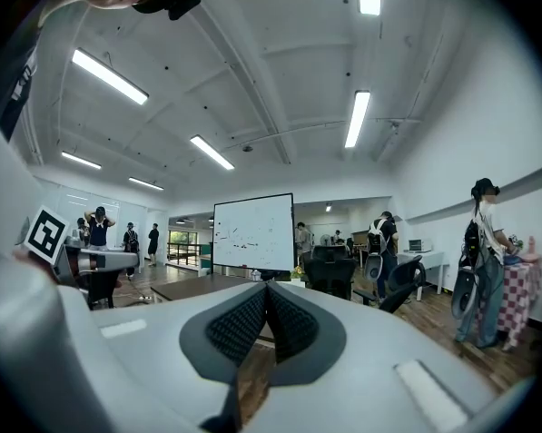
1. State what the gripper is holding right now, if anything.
Nothing
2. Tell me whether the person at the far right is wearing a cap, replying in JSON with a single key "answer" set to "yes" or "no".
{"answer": "yes"}
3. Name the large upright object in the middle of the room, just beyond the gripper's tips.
A whiteboard
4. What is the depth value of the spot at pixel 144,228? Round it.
4.2 m
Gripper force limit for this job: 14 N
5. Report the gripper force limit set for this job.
14 N
